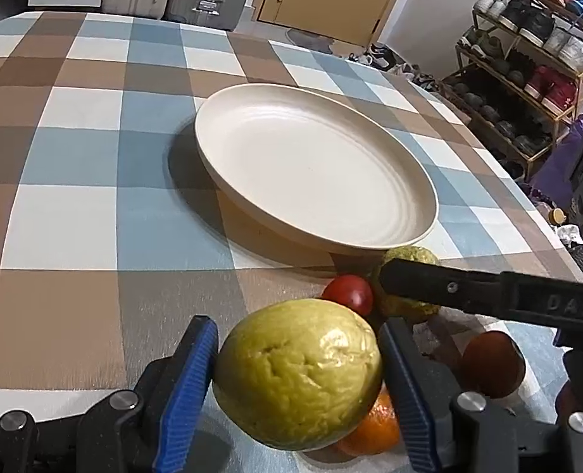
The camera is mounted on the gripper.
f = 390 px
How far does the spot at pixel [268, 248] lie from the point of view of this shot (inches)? 9.4 inches
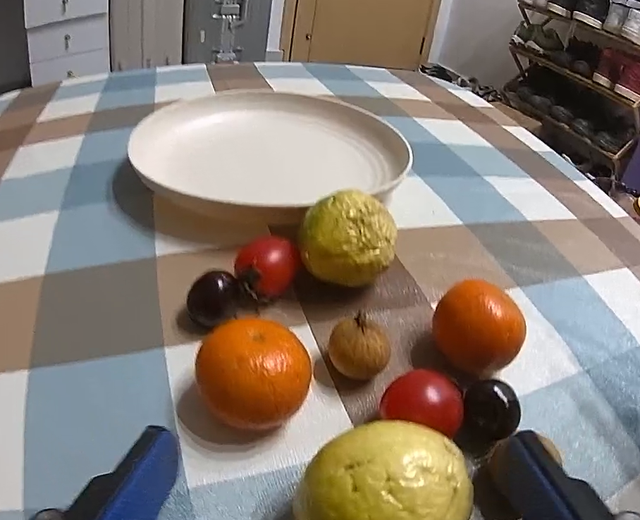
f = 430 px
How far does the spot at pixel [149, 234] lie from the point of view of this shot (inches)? 9.3 inches
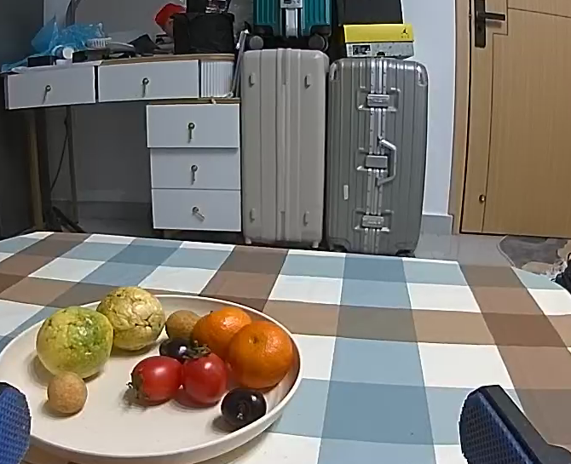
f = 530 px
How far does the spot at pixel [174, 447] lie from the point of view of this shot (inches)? 10.5 inches
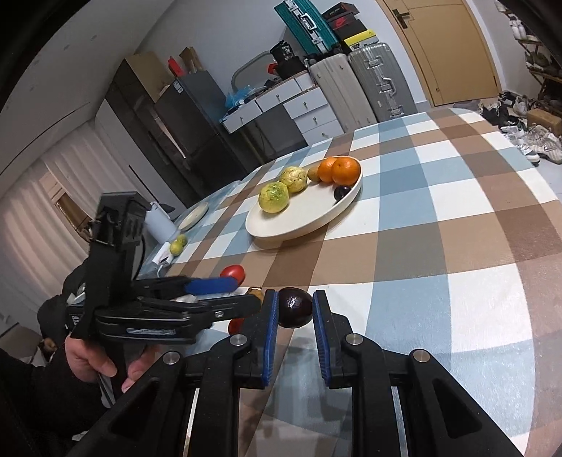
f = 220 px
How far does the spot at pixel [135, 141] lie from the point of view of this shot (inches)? 97.4 inches
